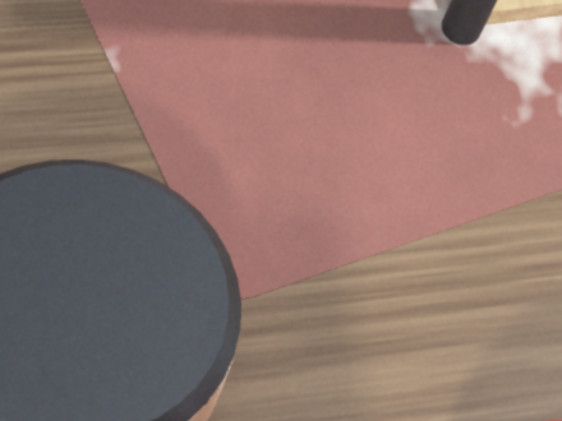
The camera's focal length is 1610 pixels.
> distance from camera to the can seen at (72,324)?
Approx. 16.2 in
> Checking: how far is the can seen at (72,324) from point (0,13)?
Approx. 4.9 in
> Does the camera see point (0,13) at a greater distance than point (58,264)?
Yes
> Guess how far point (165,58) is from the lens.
Approx. 19.6 in
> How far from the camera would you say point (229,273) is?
Approx. 16.9 in
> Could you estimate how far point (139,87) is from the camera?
Approx. 19.3 in
